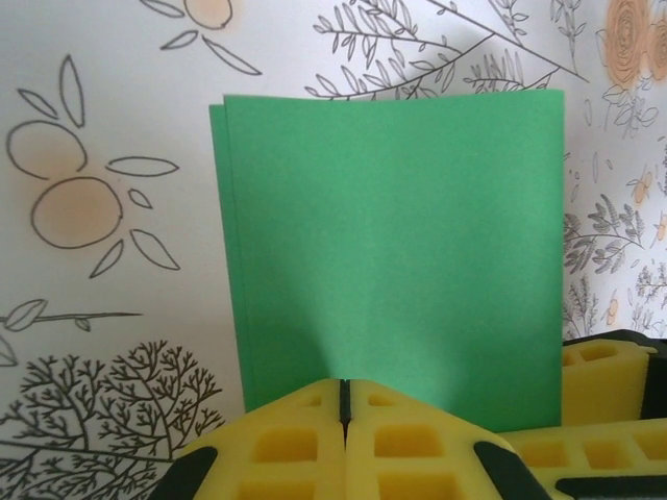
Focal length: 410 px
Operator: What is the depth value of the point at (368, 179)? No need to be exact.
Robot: about 4 inches
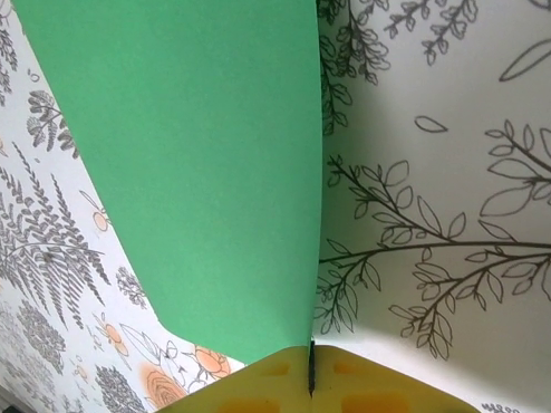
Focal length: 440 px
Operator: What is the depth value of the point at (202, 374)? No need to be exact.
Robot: about 7 inches
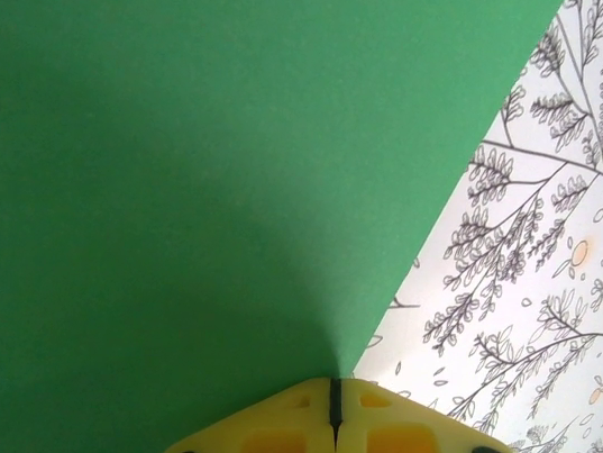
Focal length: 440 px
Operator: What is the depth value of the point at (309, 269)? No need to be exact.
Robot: about 3 inches
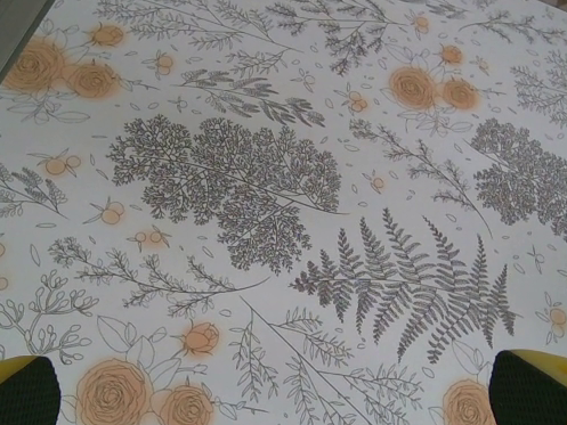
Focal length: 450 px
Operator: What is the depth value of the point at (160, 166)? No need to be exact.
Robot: about 11 inches
